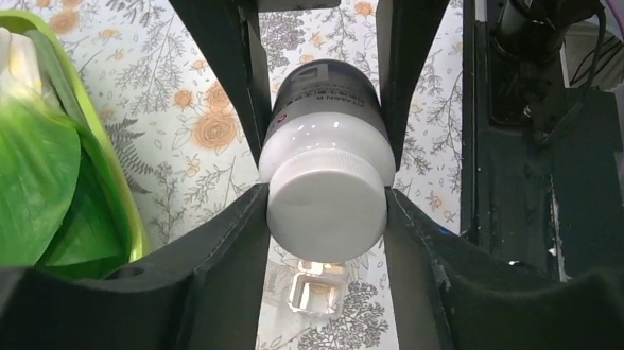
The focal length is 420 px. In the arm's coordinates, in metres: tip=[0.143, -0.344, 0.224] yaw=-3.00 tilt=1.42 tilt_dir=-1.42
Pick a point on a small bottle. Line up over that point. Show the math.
Small bottle: pixel (326, 160)
Where the gripper would land: (327, 196)
Offset right in the image ≈ 0.002 m
Offset up in the image ≈ 0.000 m
Image right, in the arm's axes = (cos(yaw), sin(yaw)) = (cos(-3.00), sin(-3.00)) = (-0.990, -0.141)
Image up, in the arm's axes = (-sin(yaw), cos(yaw)) = (0.141, -0.990)
Move = offset right × image right + offset up × image up = 0.002 × (-0.990, -0.141) + 0.000 × (0.141, -0.990) = (-0.002, 0.000) m
Target = tip + move = (0.143, -0.344) + (-0.002, 0.000) = (0.141, -0.344) m
Length of the move = √((-0.002)² + 0.000²) = 0.002 m
Lined up before moving (within 0.02 m)? 0.002 < 0.02, so yes
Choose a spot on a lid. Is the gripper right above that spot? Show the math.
Lid: pixel (326, 213)
Where the gripper would land: (327, 196)
Offset right in the image ≈ 0.001 m
Offset up in the image ≈ -0.012 m
Image right, in the arm's axes = (cos(yaw), sin(yaw)) = (cos(-3.00), sin(-3.00)) = (-0.990, -0.141)
Image up, in the arm's axes = (-sin(yaw), cos(yaw)) = (0.141, -0.990)
Move = offset right × image right + offset up × image up = 0.001 × (-0.990, -0.141) + (-0.012) × (0.141, -0.990) = (-0.003, 0.012) m
Target = tip + move = (0.143, -0.344) + (-0.003, 0.012) = (0.140, -0.332) m
Length of the move = √((-0.003)² + 0.012²) = 0.012 m
Lined up (within 0.02 m)? 0.012 < 0.02, so yes
